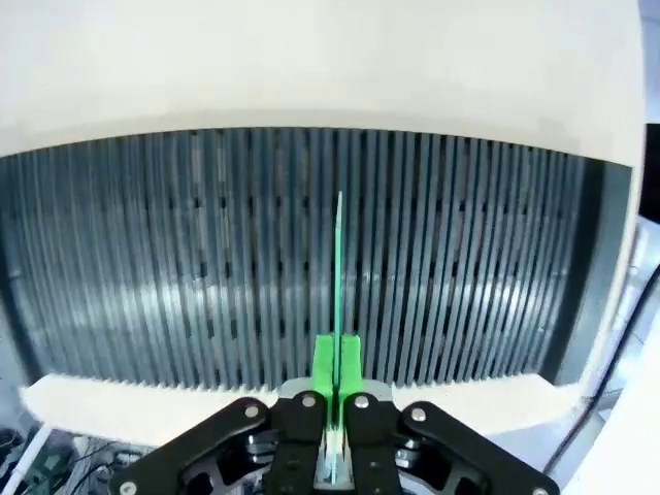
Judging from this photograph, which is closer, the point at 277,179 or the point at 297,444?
the point at 297,444

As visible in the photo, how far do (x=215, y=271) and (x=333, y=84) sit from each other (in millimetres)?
136

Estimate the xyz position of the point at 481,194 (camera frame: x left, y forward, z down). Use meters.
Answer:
(-0.095, 0.214, -0.040)

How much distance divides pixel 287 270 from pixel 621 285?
0.31 metres

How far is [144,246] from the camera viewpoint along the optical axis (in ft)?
0.69

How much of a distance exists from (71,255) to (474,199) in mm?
267

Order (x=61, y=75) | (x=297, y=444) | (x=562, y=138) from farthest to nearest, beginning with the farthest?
(x=562, y=138) > (x=61, y=75) > (x=297, y=444)

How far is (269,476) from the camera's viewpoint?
74 mm

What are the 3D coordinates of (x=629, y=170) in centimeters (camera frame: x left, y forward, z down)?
(-21.0, 19.0, -6.1)

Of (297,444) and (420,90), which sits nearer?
(297,444)

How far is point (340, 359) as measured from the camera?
0.419 feet

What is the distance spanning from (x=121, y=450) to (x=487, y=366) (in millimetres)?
1499

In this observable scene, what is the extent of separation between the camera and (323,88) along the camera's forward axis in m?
0.21

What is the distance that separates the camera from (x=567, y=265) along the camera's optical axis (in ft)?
0.76

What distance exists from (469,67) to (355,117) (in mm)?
86

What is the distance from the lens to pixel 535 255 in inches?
9.15

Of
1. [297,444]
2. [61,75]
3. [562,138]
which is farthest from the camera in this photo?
[562,138]

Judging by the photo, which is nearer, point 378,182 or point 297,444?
point 297,444

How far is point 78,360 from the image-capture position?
0.23 m

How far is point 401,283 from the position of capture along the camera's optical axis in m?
0.23

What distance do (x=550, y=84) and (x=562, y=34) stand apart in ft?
0.15

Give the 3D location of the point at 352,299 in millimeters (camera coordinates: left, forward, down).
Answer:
(-15, 231, 26)

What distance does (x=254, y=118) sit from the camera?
211 mm
